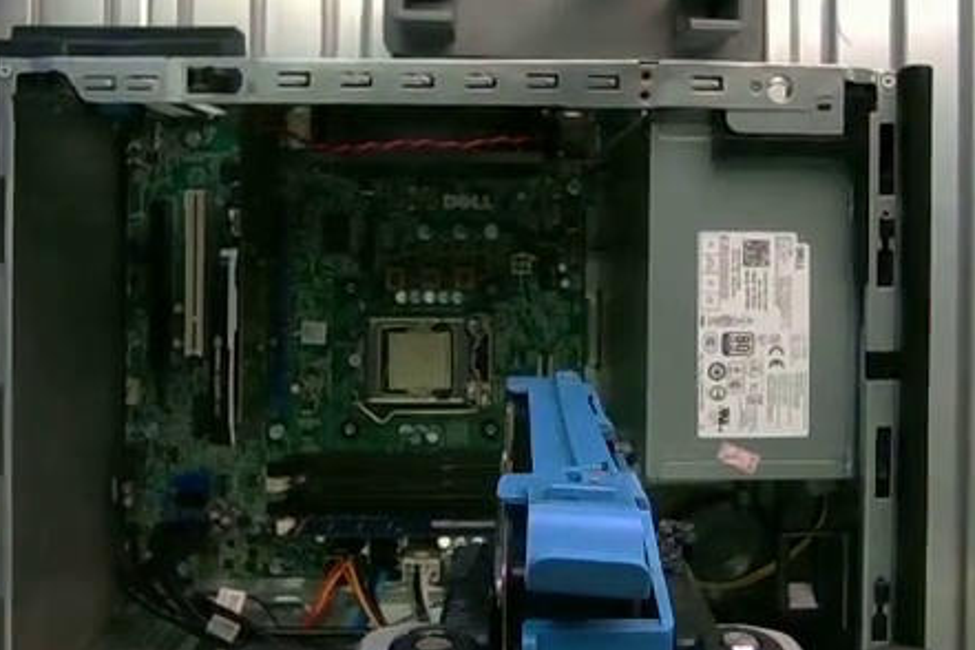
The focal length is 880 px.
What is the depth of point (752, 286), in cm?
32.9
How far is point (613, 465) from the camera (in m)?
0.168
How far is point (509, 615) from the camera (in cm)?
13.0
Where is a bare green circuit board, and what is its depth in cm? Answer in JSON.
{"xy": [337, 306], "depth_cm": 46.3}
